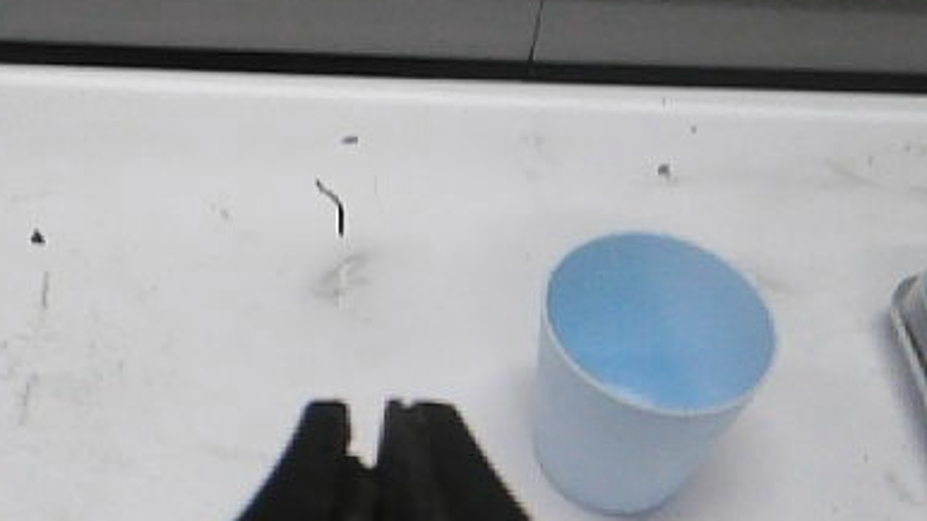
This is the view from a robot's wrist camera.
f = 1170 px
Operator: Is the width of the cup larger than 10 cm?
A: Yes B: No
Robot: B: No
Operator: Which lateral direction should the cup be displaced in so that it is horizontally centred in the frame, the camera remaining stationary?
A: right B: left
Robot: B: left
